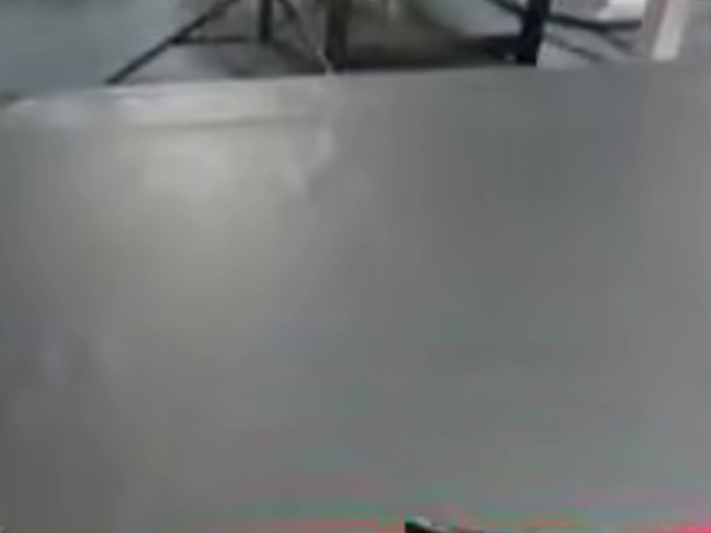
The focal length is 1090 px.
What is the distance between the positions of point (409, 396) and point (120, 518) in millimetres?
118

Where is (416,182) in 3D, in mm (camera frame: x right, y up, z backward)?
(27, 39, -526)

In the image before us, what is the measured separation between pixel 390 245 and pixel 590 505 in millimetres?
155

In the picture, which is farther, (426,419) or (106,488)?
(426,419)

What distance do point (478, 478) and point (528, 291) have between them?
11.6cm

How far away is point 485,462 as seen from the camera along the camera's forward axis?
37.1 cm

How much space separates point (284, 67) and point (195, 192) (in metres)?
2.115

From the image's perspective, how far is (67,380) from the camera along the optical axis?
37.4 cm

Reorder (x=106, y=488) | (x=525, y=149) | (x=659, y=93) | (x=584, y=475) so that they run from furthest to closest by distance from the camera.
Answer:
(x=659, y=93) > (x=525, y=149) > (x=584, y=475) > (x=106, y=488)

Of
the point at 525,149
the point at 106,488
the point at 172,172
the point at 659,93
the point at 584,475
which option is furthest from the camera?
the point at 659,93

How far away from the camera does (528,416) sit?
394mm

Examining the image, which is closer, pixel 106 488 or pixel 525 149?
pixel 106 488

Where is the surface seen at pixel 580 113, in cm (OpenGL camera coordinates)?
(11.7, 8.1, -60.9)

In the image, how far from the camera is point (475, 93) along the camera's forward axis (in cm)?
61.4

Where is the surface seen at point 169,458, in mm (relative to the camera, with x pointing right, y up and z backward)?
(-61, -63, -349)

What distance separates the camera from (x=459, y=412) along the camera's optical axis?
39.0 centimetres

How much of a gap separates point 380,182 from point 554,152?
9.8cm

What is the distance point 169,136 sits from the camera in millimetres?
536

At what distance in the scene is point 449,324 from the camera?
0.433 meters

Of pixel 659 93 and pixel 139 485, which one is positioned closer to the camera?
pixel 139 485

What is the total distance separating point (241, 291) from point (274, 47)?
228.4 centimetres

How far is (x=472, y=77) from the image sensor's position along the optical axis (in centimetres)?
63.2

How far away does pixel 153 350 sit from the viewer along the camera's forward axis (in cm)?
39.5
